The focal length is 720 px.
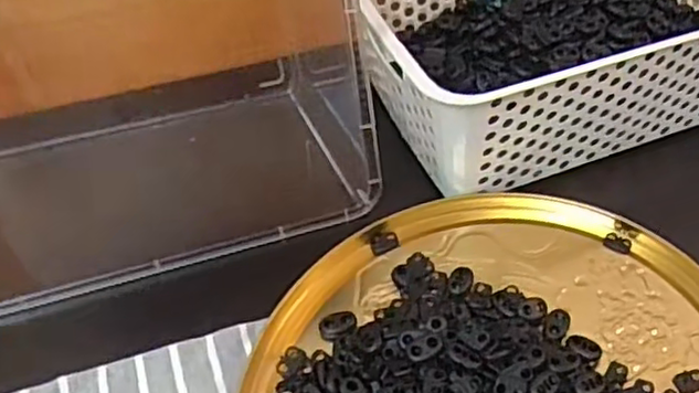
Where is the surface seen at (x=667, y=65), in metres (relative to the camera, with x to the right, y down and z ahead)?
(0.214, -0.089, 0.458)

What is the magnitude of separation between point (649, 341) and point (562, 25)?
26.7 centimetres

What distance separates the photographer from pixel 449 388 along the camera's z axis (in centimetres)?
38.8

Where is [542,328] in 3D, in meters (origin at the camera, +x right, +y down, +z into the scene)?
(0.116, 0.079, 0.417)

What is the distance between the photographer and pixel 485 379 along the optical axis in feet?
1.270

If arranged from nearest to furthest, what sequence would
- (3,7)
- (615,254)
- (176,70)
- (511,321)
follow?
1. (511,321)
2. (615,254)
3. (3,7)
4. (176,70)

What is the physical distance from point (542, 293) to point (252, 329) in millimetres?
178

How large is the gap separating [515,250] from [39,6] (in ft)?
1.225

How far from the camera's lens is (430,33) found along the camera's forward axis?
58.8 centimetres

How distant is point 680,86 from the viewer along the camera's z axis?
1.587 feet

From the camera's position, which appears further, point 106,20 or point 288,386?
point 106,20

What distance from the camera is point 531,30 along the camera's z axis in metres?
0.558

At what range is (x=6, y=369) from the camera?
1.780 feet

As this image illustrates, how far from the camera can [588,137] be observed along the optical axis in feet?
1.607

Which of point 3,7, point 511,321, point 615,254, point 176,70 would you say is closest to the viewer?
point 511,321

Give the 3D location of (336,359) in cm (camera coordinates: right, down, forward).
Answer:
(-0.5, 9.2, 41.7)

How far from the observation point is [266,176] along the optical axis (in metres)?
0.656

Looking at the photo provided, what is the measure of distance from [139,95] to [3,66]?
8.9 centimetres

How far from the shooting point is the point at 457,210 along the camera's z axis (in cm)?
49.0

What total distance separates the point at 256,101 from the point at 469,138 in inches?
8.67

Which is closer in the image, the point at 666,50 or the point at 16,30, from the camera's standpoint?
the point at 666,50

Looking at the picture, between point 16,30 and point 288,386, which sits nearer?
point 288,386

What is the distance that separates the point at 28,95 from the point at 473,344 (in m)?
0.394
